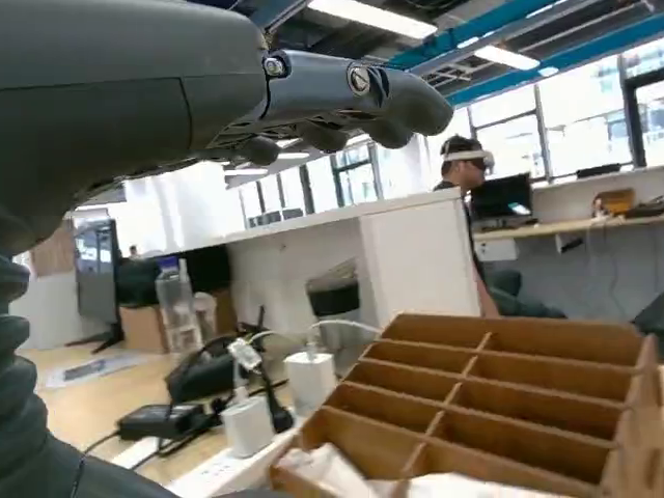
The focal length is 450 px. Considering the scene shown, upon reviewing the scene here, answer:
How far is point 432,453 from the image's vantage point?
25.4 centimetres

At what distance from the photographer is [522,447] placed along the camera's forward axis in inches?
9.36

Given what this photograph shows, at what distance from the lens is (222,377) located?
650mm

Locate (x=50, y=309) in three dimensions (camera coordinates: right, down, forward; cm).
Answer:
(-82.3, 17.7, 129.2)

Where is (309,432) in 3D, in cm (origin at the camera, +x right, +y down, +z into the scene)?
(-1.6, 13.2, 31.8)

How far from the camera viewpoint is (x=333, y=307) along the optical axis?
0.66 meters

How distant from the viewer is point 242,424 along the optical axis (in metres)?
0.39

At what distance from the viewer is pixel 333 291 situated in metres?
0.66

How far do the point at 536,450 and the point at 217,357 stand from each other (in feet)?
1.71

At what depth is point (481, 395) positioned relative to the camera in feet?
0.91

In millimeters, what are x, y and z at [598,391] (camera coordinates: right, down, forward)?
(151, 81, 248)

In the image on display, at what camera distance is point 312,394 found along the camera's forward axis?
44.7cm

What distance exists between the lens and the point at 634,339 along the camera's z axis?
0.25 meters
